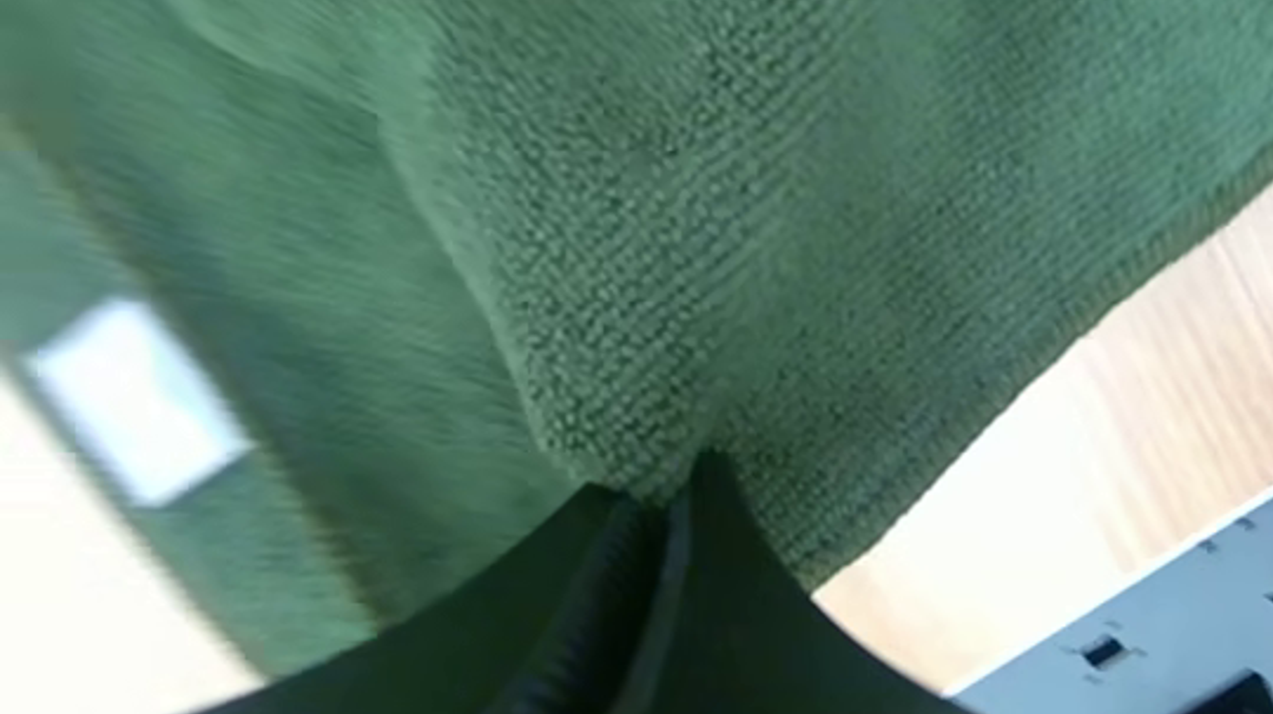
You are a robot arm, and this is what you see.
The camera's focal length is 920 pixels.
Tell me how long the white label is, end to end.
[A] 0.037 meters
[B] 0.024 meters
Answer: [A]
